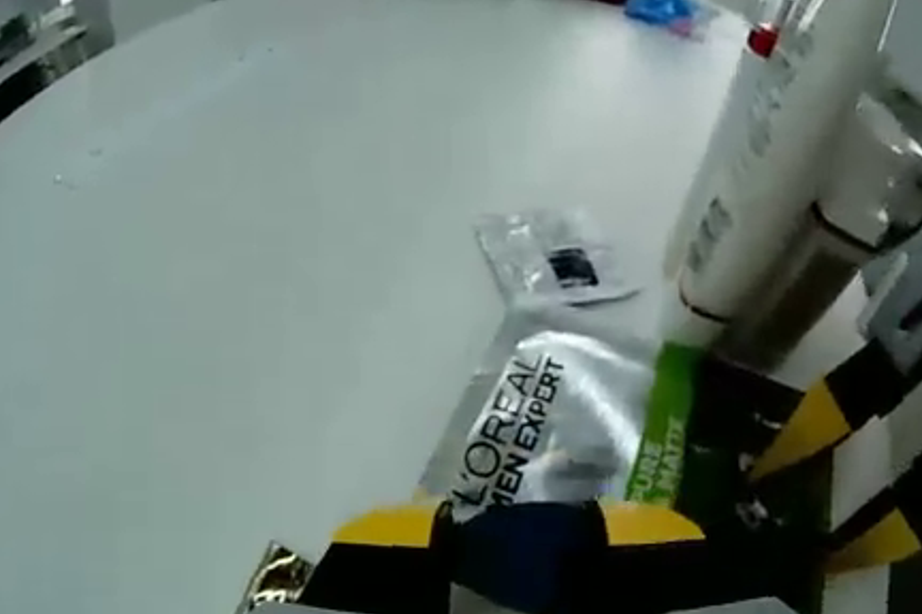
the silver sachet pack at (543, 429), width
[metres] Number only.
0.066

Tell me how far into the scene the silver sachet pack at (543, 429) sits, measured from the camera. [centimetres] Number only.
15.4

